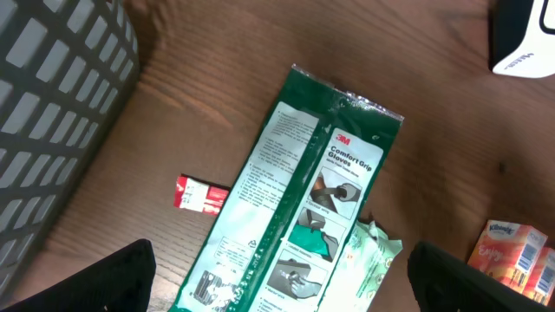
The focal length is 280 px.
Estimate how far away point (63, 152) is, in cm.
22.4
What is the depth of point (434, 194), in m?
0.342
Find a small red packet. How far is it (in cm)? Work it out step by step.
Pixel: (201, 195)
Endpoints: (176, 189), (223, 203)
Size in the image = √((223 - 176)² + (203 - 189)²) = 49 px
True size ≈ 5.3 cm
Depth = focal length × true size / size in the image = 280 × 5.3 / 49 = 30.3 cm
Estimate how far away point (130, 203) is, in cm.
30.0
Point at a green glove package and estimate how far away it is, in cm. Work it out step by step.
Pixel: (264, 264)
Endpoints: (233, 187), (345, 243)
Size in the image = √((345 - 233)² + (243 - 187)²) = 125 px
True size ≈ 13.0 cm
Depth = focal length × true size / size in the image = 280 × 13.0 / 125 = 29.1 cm
